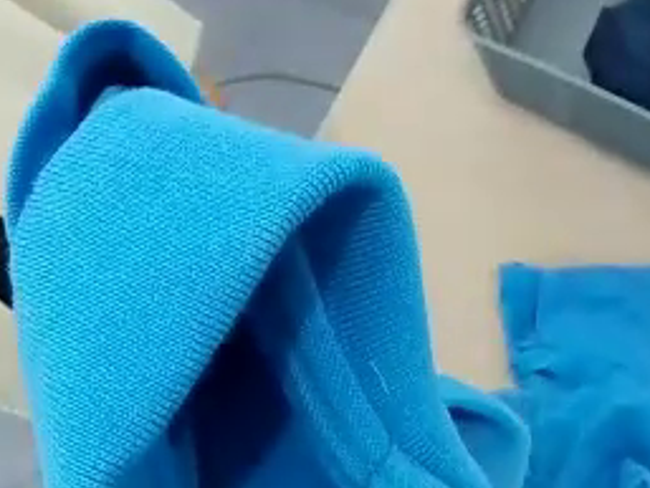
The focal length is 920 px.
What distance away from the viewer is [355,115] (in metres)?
0.864

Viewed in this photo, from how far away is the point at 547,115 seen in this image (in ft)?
2.621

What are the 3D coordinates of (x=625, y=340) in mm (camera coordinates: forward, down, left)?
(696, 68, -238)

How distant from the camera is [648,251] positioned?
75.9cm

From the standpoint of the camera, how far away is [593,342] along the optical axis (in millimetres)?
699

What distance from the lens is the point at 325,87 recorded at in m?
1.884

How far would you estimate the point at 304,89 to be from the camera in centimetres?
189.6

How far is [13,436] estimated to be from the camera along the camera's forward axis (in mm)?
1835

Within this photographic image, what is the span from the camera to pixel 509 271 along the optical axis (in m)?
0.772

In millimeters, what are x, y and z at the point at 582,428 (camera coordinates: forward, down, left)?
(658, 130, -195)

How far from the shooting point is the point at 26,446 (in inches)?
71.66

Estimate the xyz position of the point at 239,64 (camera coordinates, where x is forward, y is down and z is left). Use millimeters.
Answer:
(1965, -390, 175)
